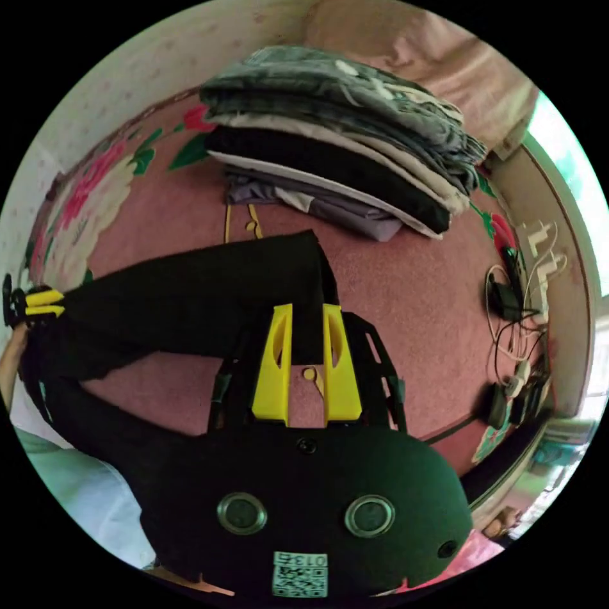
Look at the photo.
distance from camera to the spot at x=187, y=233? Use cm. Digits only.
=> 25.6
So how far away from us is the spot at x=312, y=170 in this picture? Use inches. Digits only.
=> 7.3
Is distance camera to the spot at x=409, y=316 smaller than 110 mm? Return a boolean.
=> False
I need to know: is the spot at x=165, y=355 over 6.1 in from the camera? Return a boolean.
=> True
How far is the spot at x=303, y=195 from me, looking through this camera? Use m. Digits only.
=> 0.239
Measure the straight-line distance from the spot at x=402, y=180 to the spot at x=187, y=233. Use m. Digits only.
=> 0.331
